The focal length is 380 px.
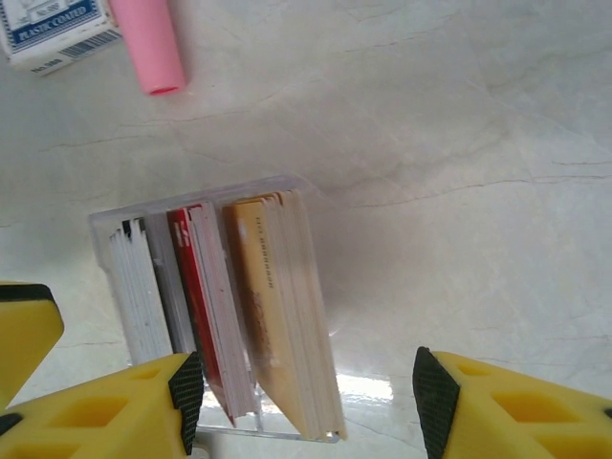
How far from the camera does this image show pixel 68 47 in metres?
0.189

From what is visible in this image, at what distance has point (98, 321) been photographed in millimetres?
228

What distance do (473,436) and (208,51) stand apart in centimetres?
19.7

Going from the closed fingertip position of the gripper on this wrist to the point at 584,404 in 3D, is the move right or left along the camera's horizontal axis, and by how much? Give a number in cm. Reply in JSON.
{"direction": "right", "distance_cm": 4.7}

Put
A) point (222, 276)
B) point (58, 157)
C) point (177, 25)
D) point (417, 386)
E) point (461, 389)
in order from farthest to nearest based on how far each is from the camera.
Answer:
point (58, 157) > point (177, 25) > point (222, 276) > point (417, 386) > point (461, 389)

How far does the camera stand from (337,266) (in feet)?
0.645

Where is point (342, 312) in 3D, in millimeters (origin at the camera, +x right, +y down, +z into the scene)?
(22, 43, 200)

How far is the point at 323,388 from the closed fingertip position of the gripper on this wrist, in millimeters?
35

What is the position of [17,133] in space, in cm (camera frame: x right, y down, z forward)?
(-16.7, -5.7, 21.9)

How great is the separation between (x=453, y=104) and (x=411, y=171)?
0.036 meters

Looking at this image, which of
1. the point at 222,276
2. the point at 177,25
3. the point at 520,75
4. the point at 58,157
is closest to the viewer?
the point at 222,276

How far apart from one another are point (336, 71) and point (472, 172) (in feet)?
0.269

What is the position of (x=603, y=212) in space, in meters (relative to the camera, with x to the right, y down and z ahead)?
(0.139, -0.008, 0.171)

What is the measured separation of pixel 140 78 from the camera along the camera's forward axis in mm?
181

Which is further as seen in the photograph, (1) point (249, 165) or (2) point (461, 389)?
(1) point (249, 165)

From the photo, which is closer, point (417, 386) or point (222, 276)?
point (417, 386)

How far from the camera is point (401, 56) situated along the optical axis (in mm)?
177

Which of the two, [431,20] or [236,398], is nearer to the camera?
[236,398]

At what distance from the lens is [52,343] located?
0.146 meters

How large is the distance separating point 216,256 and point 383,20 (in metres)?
0.134

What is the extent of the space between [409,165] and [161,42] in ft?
0.438

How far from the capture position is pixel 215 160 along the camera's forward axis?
20.0 centimetres

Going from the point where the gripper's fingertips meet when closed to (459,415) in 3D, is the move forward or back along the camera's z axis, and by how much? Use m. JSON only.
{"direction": "back", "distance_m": 0.025}

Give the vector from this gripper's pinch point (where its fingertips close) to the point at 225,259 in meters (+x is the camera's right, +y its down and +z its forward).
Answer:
(-0.030, -0.024, 0.050)

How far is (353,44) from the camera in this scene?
180 millimetres

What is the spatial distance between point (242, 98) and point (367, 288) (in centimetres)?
11.7

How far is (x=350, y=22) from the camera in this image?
178 mm
